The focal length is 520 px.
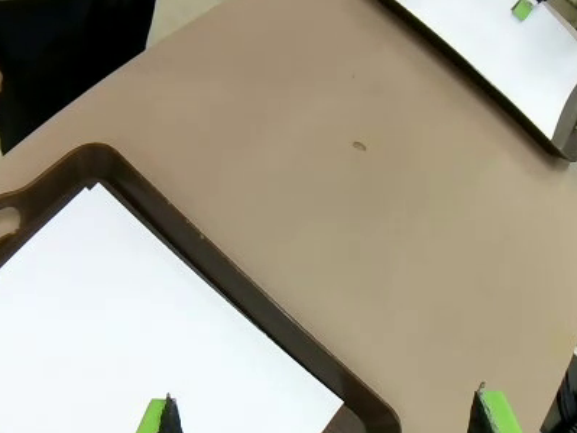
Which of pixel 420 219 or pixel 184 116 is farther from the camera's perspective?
pixel 420 219

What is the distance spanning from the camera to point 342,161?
0.551 metres

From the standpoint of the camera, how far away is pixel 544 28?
0.781 m

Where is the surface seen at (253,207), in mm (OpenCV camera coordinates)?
(-33, -8, 499)

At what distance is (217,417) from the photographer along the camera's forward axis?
40.6 cm

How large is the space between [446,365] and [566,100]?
19.38 inches

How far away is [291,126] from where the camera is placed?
0.550 m

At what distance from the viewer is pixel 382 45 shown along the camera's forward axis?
646mm

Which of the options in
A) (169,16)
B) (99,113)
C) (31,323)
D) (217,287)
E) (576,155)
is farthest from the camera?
(169,16)

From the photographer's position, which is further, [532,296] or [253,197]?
[532,296]

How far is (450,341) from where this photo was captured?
0.505 meters

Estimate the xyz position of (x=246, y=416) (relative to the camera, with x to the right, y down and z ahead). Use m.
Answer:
(-0.036, 0.166, 0.413)

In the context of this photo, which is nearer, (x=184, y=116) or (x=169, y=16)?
(x=184, y=116)

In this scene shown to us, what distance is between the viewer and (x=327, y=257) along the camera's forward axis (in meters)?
0.500

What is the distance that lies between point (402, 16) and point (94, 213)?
1.560ft

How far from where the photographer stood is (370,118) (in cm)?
58.7

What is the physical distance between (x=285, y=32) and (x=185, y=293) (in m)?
0.340

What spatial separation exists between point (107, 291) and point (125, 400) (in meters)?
0.092

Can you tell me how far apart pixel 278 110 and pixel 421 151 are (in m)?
0.174

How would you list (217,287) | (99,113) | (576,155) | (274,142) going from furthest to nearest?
(576,155) > (274,142) > (99,113) > (217,287)

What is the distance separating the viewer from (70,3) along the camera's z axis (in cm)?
58.3

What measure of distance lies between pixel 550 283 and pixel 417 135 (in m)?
0.243

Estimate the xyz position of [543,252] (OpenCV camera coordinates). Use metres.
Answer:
(0.314, 0.042, 0.591)
